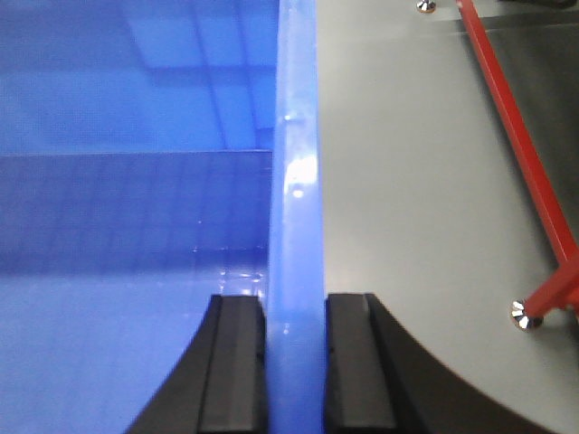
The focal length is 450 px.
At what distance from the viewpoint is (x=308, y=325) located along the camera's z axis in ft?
0.363

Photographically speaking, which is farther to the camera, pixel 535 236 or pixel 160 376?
pixel 535 236

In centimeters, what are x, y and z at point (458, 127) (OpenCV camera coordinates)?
(52.8, -23.6, 139.6)

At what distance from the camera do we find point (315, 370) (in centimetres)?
10.3

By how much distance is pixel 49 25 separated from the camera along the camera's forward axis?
0.263m

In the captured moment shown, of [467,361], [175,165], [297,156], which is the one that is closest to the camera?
[297,156]

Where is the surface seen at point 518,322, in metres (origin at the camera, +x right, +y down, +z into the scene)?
(0.536, 0.280, 1.046)

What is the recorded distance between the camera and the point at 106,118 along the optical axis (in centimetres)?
31.5

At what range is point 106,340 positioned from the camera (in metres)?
0.279

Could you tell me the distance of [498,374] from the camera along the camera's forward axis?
1.002 m

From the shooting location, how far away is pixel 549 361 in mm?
1016

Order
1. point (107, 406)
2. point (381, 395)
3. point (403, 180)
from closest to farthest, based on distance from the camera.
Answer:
point (381, 395)
point (107, 406)
point (403, 180)

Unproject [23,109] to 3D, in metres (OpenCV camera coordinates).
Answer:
(-0.186, -0.066, 0.313)

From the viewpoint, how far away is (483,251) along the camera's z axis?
1.140m

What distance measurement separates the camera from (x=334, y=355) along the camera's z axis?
9.3cm

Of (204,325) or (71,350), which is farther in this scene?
(71,350)

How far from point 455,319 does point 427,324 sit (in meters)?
0.068

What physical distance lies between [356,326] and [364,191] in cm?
118.4

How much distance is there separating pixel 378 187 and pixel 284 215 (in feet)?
3.799

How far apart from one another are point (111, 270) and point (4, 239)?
66 millimetres

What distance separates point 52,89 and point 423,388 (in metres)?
0.303

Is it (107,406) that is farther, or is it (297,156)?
(107,406)

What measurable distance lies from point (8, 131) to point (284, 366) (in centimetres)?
32.1
